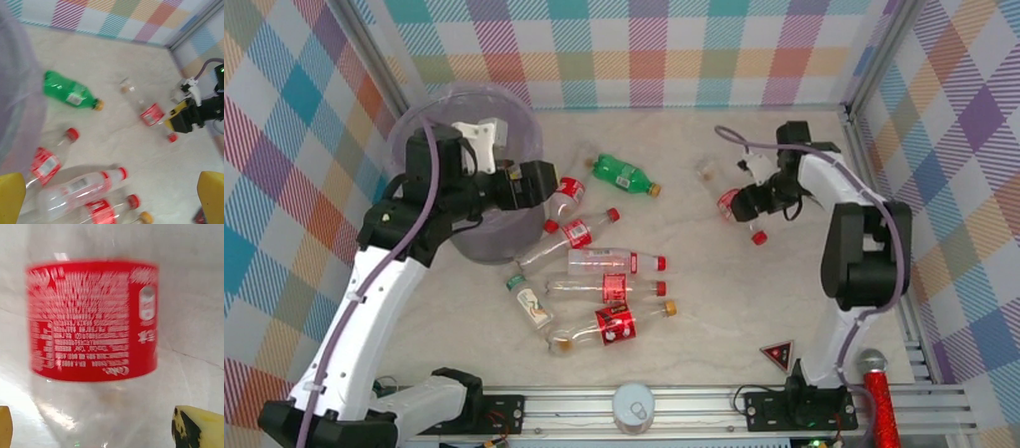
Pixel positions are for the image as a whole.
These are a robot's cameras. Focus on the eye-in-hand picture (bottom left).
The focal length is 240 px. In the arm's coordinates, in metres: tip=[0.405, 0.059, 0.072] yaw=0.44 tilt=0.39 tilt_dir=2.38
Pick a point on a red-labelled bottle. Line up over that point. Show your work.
Red-labelled bottle: at (92, 319)
Spot straight below the gripper: (105, 372)
Gap right in the picture ~ 0.001 m
Gap up in the picture ~ 0.038 m
Picture right, in the arm's axes = (cos(yaw), sin(yaw)) = (cos(0.44), sin(0.44)) = (0.905, 0.426)
Picture up, in the arm's axes = (-sin(yaw), cos(yaw)) = (-0.426, 0.905)
Move = gap right * picture right + gap up * picture up = 0.001 * (0.905, 0.426) + 0.038 * (-0.426, 0.905) = (-0.015, 0.035) m
New position = tip + move = (0.405, 0.059) + (-0.015, 0.035) = (0.390, 0.094) m
Length of the move = sqrt((-0.015)**2 + 0.035**2) = 0.038 m
Lined up before moving (within 0.02 m)? 0.038 >= 0.02, so no
